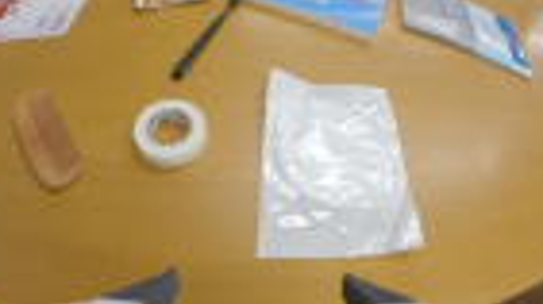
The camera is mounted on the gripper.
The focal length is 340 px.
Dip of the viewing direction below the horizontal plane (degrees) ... 56
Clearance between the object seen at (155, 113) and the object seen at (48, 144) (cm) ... 5.4
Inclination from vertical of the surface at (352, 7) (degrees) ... 89
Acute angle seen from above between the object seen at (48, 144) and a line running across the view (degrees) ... 48
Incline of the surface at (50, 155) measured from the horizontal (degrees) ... 6
